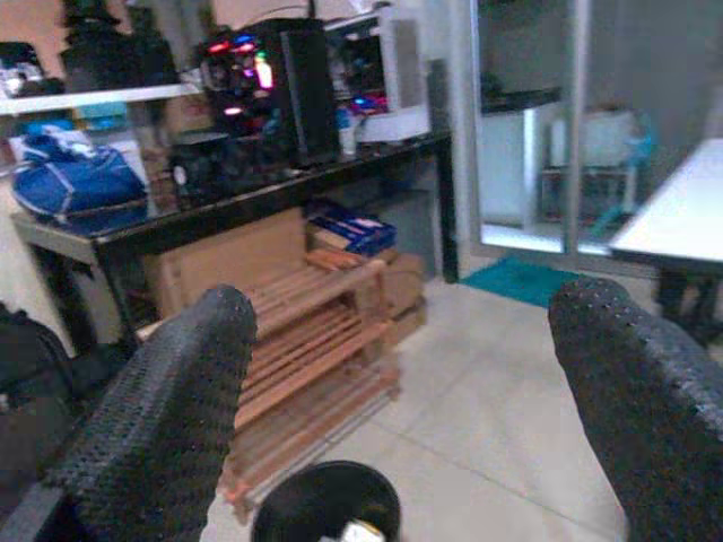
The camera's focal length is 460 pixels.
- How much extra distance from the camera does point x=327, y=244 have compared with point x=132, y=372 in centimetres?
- Behind point x=132, y=372, at a greater camera distance, sits point x=327, y=244, by 135.9 cm.
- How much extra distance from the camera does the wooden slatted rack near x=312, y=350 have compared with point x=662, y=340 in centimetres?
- Behind point x=662, y=340, at a greater camera distance, sits the wooden slatted rack near x=312, y=350, by 117.1 cm.
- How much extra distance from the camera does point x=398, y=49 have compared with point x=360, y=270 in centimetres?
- Behind point x=360, y=270, at a greater camera distance, sits point x=398, y=49, by 35.5 cm.
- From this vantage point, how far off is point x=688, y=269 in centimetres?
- From the lens, point x=688, y=269 is about 50.8 cm away.
